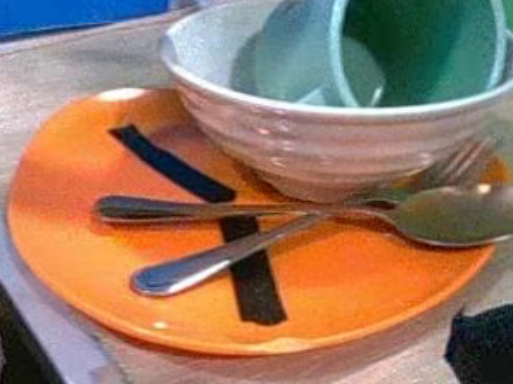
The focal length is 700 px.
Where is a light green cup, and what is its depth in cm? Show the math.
Pixel: (432, 51)
Edge pixels: (268, 19), (503, 19)
Span in pixels = 503 − 268 = 235 px
True span ≈ 9.8 cm
Distance from the camera = focal length × true span / span in pixels = 700 × 9.8 / 235 = 29.2 cm
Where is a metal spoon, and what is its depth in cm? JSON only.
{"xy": [451, 218], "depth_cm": 27.7}
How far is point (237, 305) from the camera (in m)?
0.26
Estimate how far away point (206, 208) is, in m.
0.30
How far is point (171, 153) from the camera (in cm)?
36.1
